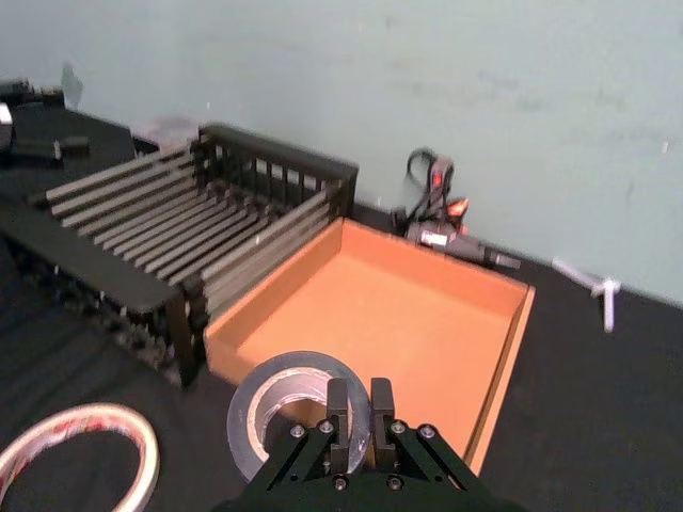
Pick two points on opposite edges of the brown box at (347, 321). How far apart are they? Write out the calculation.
True span ≈ 20.2 cm
Edge pixels: (256, 287), (508, 381)
Span in pixels = sqrt((508 - 256)^2 + (381 - 287)^2) = 269 px
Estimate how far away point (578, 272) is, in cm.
45.7
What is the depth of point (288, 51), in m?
0.51
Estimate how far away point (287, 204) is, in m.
0.49
